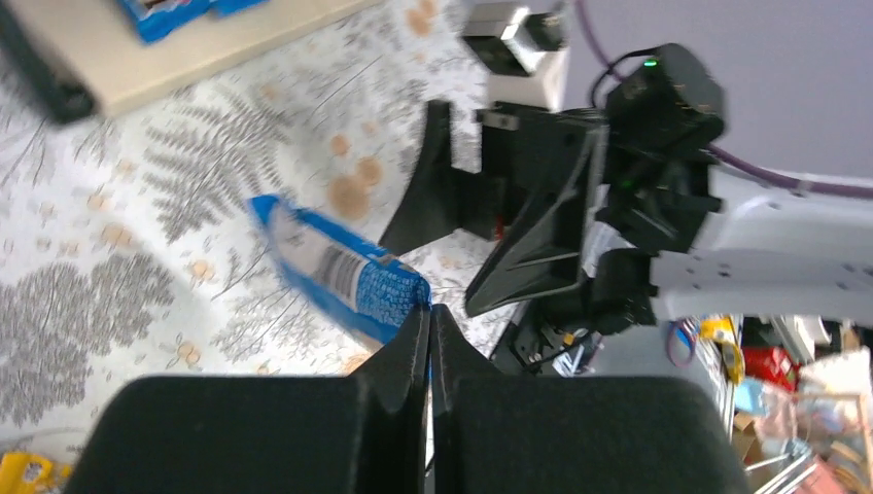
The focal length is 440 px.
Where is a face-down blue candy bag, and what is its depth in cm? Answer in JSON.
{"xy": [355, 282], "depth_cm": 16.0}
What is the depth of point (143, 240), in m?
0.32
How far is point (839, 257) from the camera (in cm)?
34.2
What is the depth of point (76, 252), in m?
0.29
